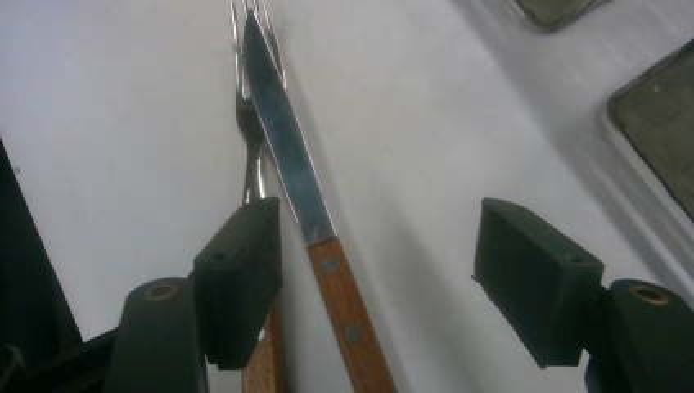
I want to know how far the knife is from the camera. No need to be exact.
14 centimetres
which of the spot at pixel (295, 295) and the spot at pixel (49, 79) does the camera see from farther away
The spot at pixel (49, 79)
